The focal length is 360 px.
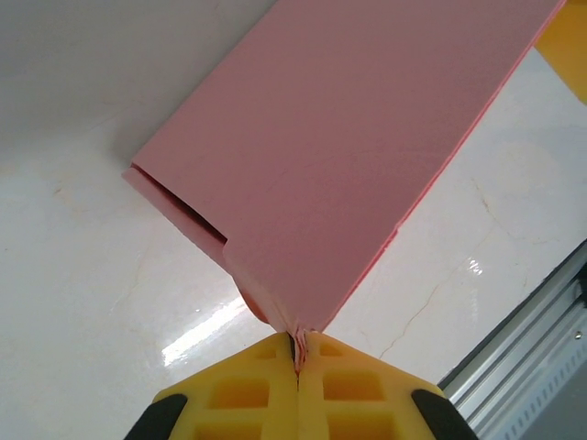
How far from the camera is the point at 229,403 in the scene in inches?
2.75

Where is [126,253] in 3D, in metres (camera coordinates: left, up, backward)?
(0.085, -0.017, -0.181)

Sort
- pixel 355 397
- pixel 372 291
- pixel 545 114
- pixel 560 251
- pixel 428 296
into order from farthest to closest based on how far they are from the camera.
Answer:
pixel 560 251, pixel 545 114, pixel 428 296, pixel 372 291, pixel 355 397

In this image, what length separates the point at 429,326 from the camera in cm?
29.1

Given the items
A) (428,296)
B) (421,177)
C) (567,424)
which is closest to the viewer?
(421,177)

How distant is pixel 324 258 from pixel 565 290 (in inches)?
15.92

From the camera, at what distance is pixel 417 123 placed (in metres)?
0.101

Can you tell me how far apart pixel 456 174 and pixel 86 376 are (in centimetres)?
27.2

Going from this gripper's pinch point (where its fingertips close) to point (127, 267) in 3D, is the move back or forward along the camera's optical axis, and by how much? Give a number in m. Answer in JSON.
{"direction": "forward", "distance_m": 0.089}

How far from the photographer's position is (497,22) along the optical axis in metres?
0.105

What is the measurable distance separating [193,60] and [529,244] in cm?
32.6

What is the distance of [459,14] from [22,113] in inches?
6.85

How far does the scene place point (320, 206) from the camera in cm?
10.2

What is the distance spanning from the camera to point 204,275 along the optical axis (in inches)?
7.92

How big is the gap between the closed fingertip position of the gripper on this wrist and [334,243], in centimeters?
3.0

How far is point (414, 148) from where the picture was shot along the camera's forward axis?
98 mm

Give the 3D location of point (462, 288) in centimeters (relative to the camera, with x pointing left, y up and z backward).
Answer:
(-14.2, -5.8, -30.1)

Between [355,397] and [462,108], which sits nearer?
[355,397]

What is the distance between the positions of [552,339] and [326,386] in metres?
0.425

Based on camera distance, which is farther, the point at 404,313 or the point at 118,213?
the point at 404,313

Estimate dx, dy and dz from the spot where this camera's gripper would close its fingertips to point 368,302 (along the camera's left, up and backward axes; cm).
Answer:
(-5.1, -2.5, -16.4)

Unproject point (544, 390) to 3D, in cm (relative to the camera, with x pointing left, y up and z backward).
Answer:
(-27.5, -18.8, -39.2)

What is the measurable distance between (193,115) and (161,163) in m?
0.028

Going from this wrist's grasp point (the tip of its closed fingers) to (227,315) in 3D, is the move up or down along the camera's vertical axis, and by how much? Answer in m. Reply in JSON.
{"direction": "down", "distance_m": 0.022}

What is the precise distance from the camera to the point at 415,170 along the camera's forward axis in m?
0.095

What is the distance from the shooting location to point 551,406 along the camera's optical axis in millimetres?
407
